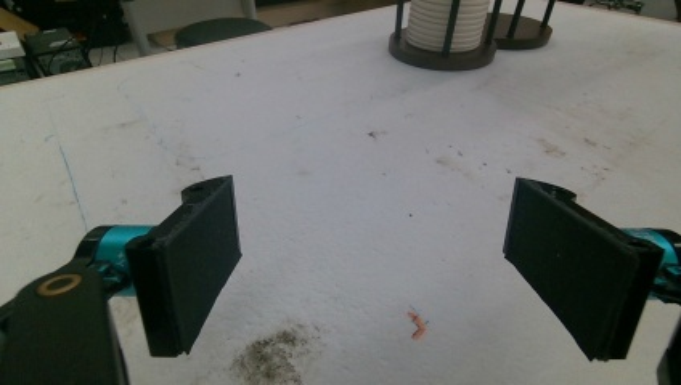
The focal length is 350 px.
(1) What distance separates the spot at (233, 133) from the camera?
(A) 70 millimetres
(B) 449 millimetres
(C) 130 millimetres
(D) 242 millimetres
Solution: (D)
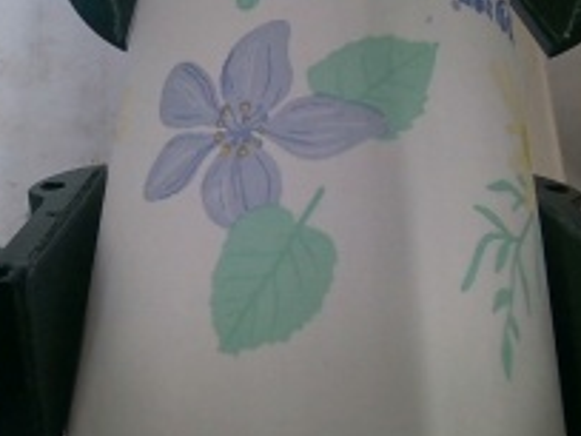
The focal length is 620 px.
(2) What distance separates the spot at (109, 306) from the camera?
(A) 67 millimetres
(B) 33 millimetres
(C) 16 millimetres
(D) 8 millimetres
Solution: (A)
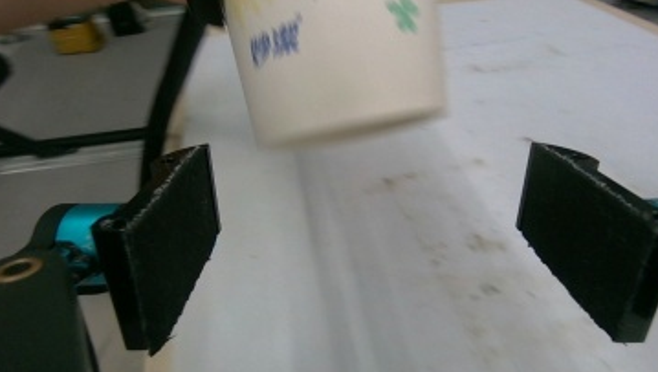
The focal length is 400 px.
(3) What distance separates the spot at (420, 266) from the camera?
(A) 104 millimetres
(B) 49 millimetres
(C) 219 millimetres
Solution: (C)
